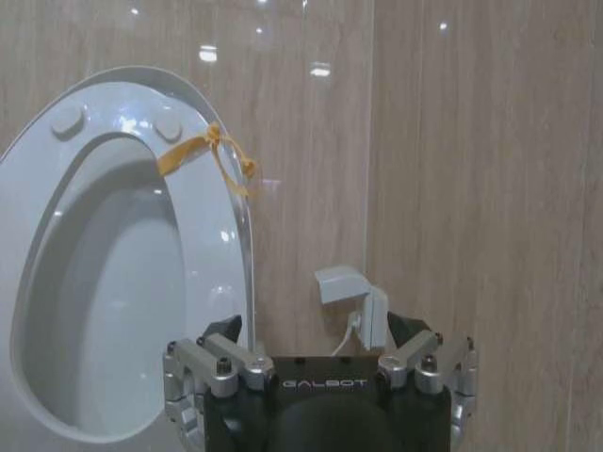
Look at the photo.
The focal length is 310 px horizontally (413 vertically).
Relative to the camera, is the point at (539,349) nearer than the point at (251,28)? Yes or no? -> yes
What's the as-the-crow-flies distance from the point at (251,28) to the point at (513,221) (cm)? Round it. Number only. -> 67
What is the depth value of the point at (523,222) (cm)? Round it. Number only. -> 37
